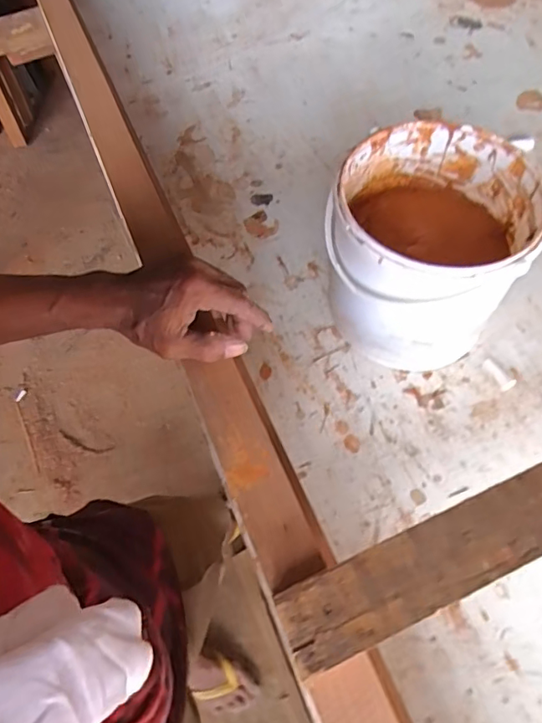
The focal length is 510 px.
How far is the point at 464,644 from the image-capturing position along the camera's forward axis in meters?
0.468

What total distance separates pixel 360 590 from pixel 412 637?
0.480ft

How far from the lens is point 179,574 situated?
638 millimetres

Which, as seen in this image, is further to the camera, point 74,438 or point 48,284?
point 74,438

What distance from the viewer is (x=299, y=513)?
412 millimetres

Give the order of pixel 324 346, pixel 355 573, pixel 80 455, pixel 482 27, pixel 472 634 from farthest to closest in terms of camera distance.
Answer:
pixel 80 455, pixel 482 27, pixel 324 346, pixel 472 634, pixel 355 573

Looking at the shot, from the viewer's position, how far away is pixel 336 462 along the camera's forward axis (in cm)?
52.9

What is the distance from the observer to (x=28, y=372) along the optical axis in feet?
4.972

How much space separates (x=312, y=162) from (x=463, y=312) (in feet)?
1.175

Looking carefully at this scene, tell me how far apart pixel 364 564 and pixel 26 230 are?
1.815 meters

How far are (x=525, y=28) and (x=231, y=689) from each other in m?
1.388

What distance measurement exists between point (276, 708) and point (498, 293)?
109.8 centimetres

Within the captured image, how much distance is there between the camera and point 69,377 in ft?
4.965

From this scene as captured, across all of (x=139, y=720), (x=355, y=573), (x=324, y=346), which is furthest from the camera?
(x=324, y=346)

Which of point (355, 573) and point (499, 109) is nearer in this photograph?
point (355, 573)

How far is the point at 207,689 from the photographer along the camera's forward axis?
3.840ft

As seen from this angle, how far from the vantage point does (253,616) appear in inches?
49.43

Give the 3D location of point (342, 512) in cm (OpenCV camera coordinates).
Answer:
(6.7, 13.9, 51.0)

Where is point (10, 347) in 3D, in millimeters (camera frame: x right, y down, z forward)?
(-786, -48, 1499)

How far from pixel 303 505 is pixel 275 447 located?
49 millimetres

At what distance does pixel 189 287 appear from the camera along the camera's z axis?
42.5cm

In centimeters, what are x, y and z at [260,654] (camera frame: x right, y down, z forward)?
(-2.7, 64.1, 123.3)
